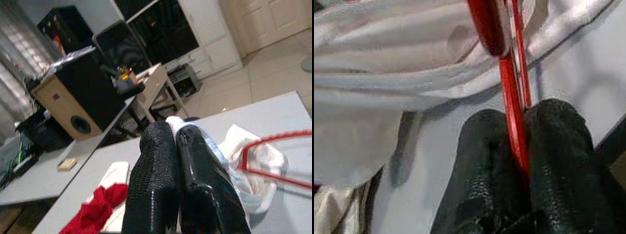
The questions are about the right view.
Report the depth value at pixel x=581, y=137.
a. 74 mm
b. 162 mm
a
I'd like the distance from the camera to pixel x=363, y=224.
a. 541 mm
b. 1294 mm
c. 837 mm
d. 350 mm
d
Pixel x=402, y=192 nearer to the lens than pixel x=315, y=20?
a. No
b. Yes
a
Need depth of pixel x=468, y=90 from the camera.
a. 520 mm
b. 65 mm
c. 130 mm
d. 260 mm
d
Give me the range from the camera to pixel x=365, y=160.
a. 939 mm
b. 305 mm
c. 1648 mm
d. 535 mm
b
